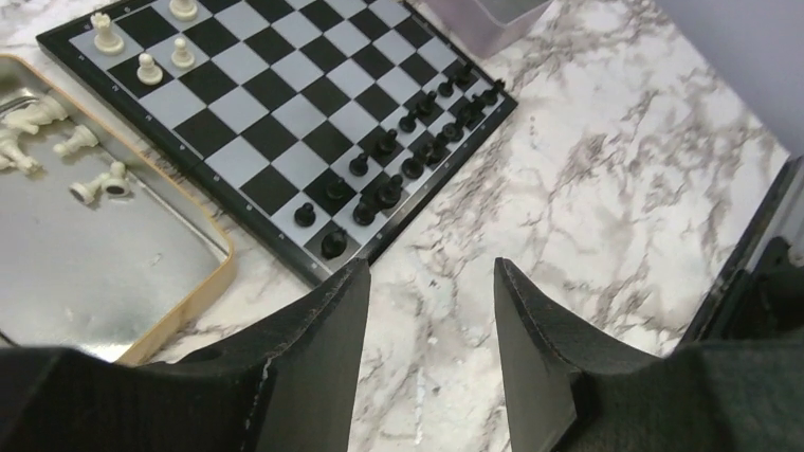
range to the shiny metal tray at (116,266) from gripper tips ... 26 centimeters
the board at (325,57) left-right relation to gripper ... Left
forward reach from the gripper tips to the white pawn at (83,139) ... 16 centimeters
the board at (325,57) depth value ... 41 centimeters
